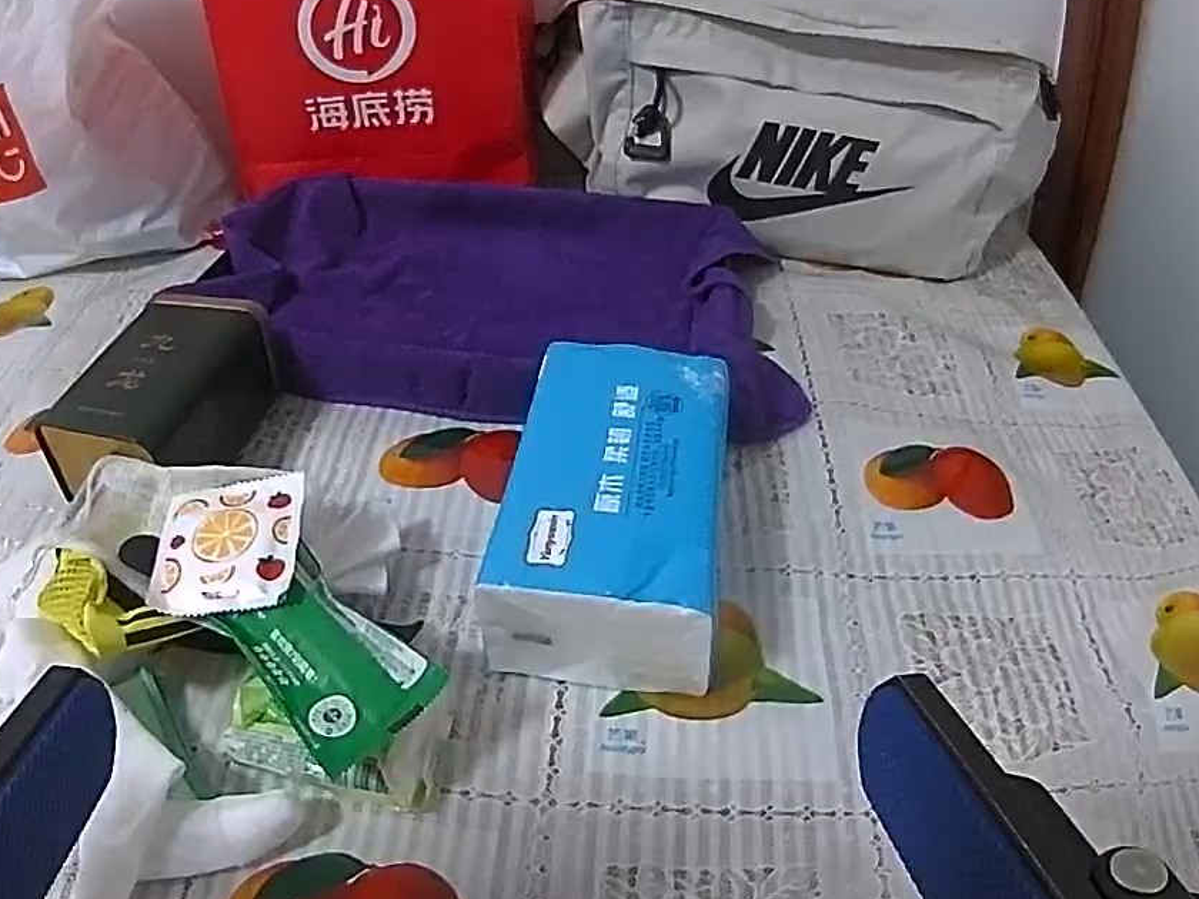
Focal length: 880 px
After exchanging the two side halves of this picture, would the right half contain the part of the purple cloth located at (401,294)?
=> Yes.
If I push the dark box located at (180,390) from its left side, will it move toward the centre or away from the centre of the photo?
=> Toward the centre.
